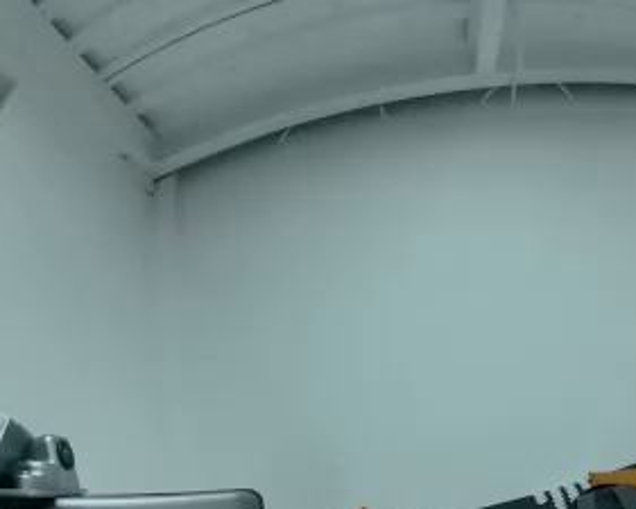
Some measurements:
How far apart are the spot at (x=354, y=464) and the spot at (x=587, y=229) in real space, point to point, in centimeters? Roughly 156.3cm in a straight line.
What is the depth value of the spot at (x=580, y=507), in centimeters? About 67.5cm from the camera.
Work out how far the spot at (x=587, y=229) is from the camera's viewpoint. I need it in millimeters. I'd say 1366mm.
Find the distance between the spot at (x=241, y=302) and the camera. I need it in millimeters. Estimated at 1762mm.
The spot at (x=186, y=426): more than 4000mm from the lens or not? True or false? false
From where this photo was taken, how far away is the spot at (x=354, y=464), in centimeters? 122.8cm from the camera.
